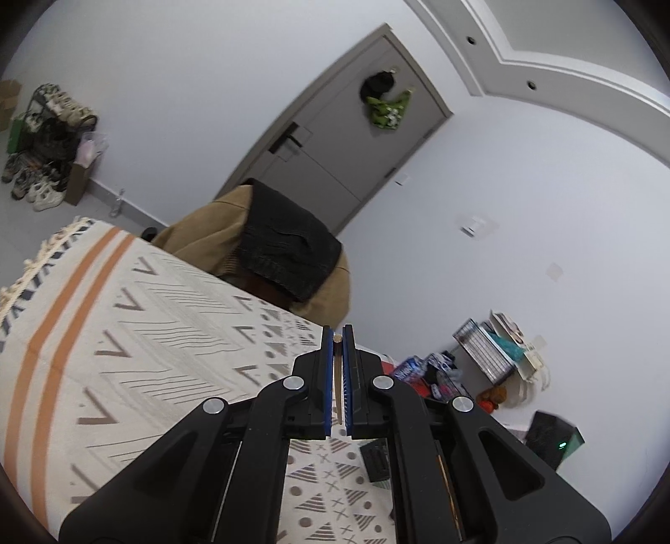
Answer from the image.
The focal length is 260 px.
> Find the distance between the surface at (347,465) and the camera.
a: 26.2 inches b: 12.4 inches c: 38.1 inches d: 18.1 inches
b
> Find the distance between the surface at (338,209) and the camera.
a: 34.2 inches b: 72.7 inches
b
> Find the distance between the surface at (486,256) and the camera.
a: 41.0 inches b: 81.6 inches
a
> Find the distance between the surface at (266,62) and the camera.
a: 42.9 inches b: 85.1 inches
a
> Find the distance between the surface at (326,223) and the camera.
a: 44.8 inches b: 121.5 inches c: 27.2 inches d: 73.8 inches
d
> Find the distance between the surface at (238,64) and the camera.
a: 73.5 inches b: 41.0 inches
b
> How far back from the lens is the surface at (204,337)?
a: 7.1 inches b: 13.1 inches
b
